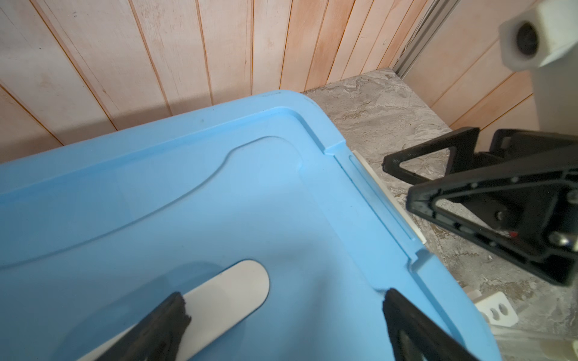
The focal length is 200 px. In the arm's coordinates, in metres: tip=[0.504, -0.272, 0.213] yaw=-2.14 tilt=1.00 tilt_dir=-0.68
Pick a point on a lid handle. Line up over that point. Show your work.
Lid handle: pixel (231, 300)
Where the gripper would land: (275, 304)
Gap right in the image ≈ -0.024 m
Gap up in the image ≈ 0.002 m
Image right, in the arm's axes = (cos(yaw), sin(yaw)) = (cos(-2.14), sin(-2.14)) = (-0.539, -0.842)
Image up, in the arm's axes = (-sin(yaw), cos(yaw)) = (0.842, -0.539)
Move = gap right * image right + gap up * image up = -0.024 * (-0.539, -0.842) + 0.002 * (0.842, -0.539) = (0.015, 0.019) m
Goal = tip + move = (0.504, -0.272) + (0.015, 0.019) = (0.519, -0.253) m
Length of the move = sqrt(0.015^2 + 0.019^2) = 0.024 m
Lined up to begin with (within 0.02 m)? 0.024 >= 0.02, so no
